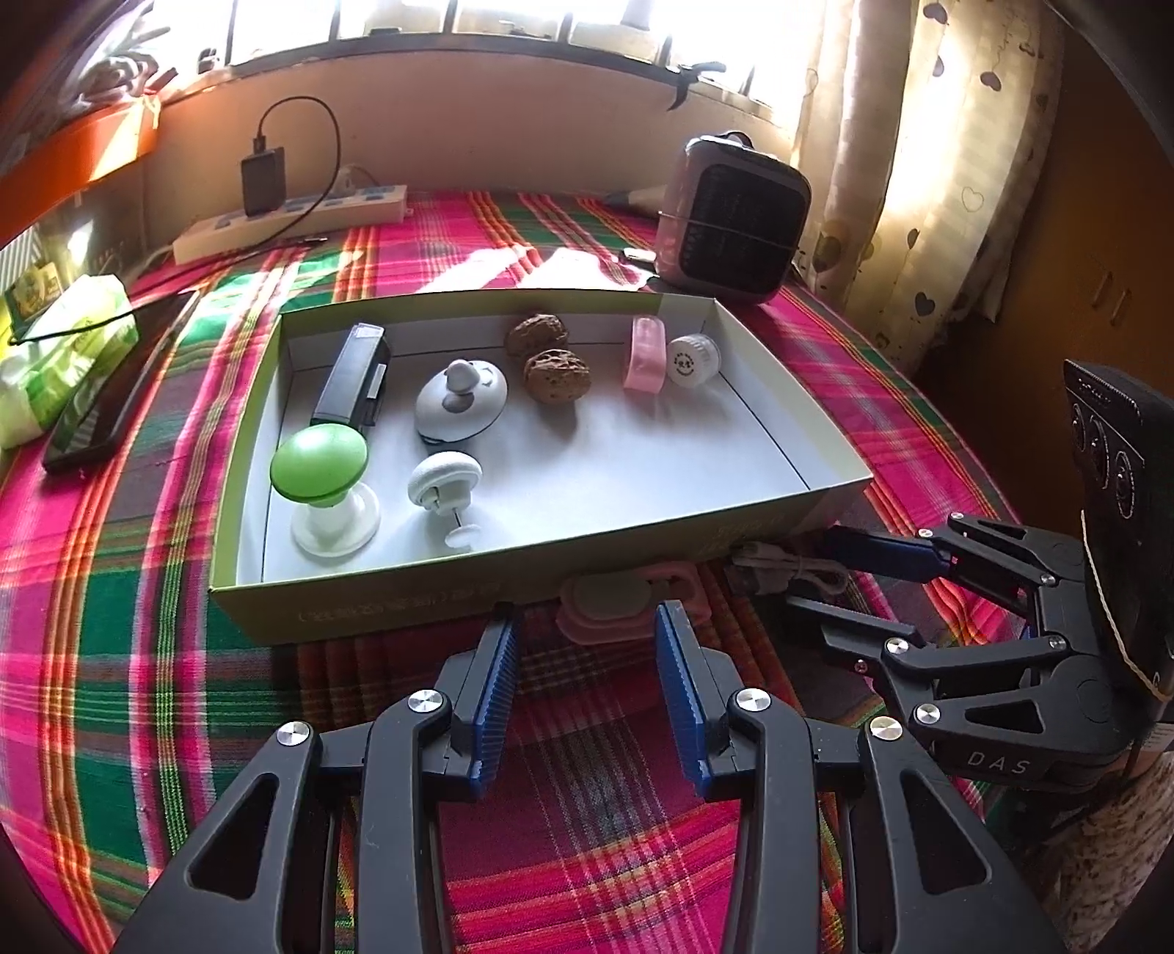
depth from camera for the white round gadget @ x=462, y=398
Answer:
~16.6 cm
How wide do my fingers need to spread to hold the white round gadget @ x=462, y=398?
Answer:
~4.1 cm
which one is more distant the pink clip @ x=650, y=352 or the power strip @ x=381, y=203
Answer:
the power strip
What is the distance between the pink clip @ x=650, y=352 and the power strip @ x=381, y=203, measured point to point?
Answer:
~31.8 cm
